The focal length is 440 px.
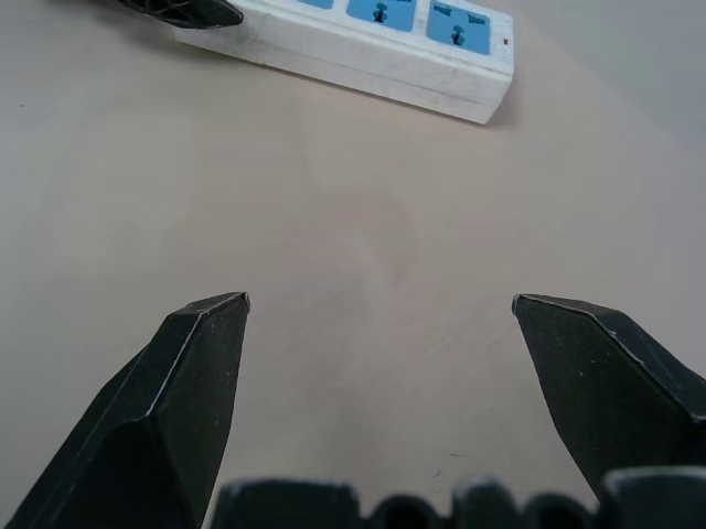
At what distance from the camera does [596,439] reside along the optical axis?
0.072 m

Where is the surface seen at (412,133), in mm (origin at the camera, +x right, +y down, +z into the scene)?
(37, -74, 249)

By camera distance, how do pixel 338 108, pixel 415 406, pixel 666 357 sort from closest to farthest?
pixel 666 357, pixel 415 406, pixel 338 108

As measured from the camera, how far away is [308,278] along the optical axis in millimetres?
192

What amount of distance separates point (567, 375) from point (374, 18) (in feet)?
0.709

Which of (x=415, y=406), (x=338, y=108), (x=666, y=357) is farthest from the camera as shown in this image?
(x=338, y=108)

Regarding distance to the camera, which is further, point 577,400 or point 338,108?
point 338,108

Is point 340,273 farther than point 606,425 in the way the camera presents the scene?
Yes

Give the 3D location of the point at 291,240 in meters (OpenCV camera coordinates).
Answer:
(-0.025, -0.010, 0.199)

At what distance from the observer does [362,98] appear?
253mm

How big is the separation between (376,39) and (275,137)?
0.241 ft

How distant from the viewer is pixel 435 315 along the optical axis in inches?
7.70

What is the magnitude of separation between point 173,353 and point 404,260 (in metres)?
0.151

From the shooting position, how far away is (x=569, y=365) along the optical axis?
8.0 centimetres

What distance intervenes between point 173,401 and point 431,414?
5.07 inches

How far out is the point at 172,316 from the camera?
75mm

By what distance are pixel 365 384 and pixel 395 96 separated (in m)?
0.164

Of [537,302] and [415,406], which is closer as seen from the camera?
[537,302]

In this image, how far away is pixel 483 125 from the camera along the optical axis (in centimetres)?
26.3

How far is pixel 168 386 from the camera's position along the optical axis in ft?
0.204

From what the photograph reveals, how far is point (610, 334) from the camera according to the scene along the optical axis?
2.80 inches

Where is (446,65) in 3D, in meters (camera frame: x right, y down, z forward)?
(0.053, -0.106, 0.232)

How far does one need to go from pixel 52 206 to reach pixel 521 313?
18.9 cm
